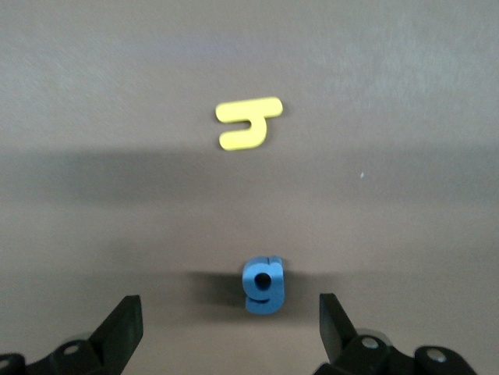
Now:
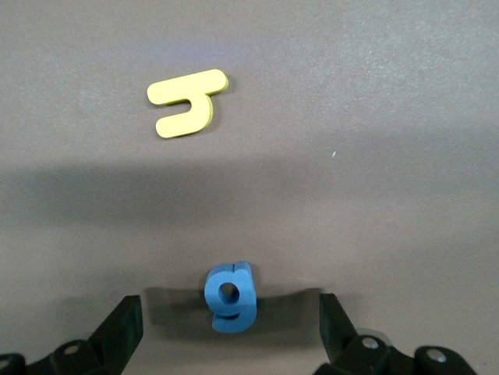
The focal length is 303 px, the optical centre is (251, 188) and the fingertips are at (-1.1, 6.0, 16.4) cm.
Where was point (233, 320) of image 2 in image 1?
[264, 304]
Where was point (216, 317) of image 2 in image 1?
[249, 300]
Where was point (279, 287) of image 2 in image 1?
[306, 276]
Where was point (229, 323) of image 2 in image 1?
[260, 306]
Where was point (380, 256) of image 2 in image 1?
[396, 253]
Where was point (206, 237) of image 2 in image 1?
[247, 233]
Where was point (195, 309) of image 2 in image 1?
[232, 290]
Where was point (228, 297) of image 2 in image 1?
[262, 284]
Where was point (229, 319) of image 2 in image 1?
[260, 302]
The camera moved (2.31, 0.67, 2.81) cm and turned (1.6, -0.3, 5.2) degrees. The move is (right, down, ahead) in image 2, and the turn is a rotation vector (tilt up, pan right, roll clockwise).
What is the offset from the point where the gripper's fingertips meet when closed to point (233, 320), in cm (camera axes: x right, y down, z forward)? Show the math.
Match in image 1: (264, 304)
Lens distortion: small
With the camera's turn undone = (264, 304) rotated by (-1.6, 0.3, -5.2) degrees = (277, 312)
Shift in x = 277 - 233 = 44 px
Pixels from centre = 277 - 251 = 26 px
Depth = (focal length * move right - pixels from centre * move ahead) / shift = (303 * 2.31 - 26 * 2.81) / 44 = (699.93 - 73.06) / 44 = 626.87 / 44 = 14.2 cm
Right of the camera = (x - centre x) * depth / focal length = (233 - 251) * 14.2 / 303 = -0.8 cm
Down from the camera = (y - centre y) * depth / focal length = (320 - 188) * 14.2 / 303 = 6.2 cm
Offset = (right, down, depth) - fingertips = (-0.8, 6.2, 14.2) - (-1.1, 6.0, 16.4) = (0.3, 0.2, -2.2) cm
Between the fingers? yes
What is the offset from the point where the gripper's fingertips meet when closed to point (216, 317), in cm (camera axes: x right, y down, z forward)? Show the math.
Match in image 1: (249, 300)
Lens distortion: small
With the camera's turn undone = (249, 300) rotated by (-1.6, 0.3, -5.2) degrees = (261, 309)
Shift in x = 261 - 216 = 45 px
Pixels from centre = 261 - 251 = 10 px
Depth = (focal length * move right - pixels from centre * move ahead) / shift = (303 * 2.31 - 10 * 2.81) / 45 = (699.93 - 28.1) / 45 = 671.83 / 45 = 14.9 cm
Right of the camera = (x - centre x) * depth / focal length = (216 - 251) * 14.9 / 303 = -1.7 cm
Down from the camera = (y - centre y) * depth / focal length = (317 - 188) * 14.9 / 303 = 6.3 cm
Offset = (right, down, depth) - fingertips = (-1.7, 6.3, 14.9) - (-1.1, 6.0, 16.4) = (-0.6, 0.3, -1.5) cm
Between the fingers? yes
